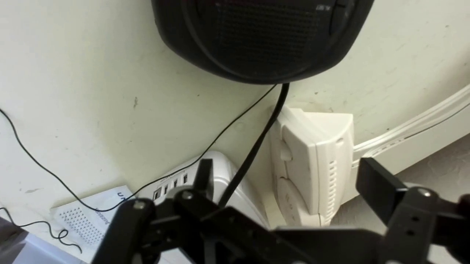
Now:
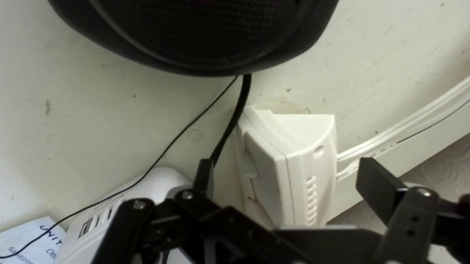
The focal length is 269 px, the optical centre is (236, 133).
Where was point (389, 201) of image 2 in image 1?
on the gripper
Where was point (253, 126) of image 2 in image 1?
[289, 121]
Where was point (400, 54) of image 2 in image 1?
[409, 65]
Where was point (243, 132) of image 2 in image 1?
[282, 125]
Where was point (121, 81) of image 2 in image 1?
[190, 84]
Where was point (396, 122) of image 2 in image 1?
[405, 121]
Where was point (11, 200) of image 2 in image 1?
[99, 171]
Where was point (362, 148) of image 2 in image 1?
[374, 142]
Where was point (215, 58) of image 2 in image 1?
[268, 72]
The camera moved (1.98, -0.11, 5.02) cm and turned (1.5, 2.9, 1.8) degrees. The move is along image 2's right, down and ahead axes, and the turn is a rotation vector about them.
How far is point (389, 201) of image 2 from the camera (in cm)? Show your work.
Match in image 1: it moves with the camera, so can't triangulate
Depth ~ 12.8 cm
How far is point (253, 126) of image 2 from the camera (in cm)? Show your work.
Match in image 1: (289, 121)
Lens distortion: small
Corrected for the turn = (289, 121) rotated by (-1.5, -2.9, -1.8) degrees = (275, 127)
Shift in x = 275 - 253 = 22 px
Pixels from centre = 275 - 236 = 39 px
Depth = (focal length * move right - pixels from centre * move ahead) / shift = (269 * 1.98 - 39 * 5.02) / 22 = (532.62 - 195.78) / 22 = 336.84 / 22 = 15.3 cm
